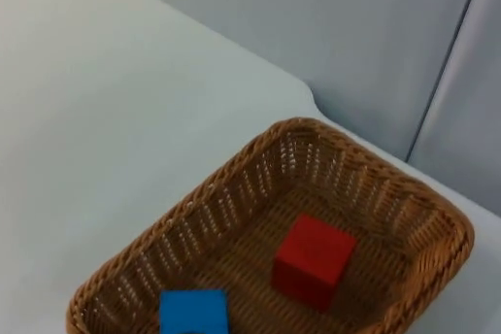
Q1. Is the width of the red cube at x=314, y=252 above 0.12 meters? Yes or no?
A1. no

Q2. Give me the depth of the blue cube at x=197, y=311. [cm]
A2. 43.8 centimeters

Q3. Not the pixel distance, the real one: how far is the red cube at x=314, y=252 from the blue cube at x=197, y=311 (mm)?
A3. 104 millimeters

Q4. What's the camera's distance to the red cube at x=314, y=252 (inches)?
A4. 18.2 inches

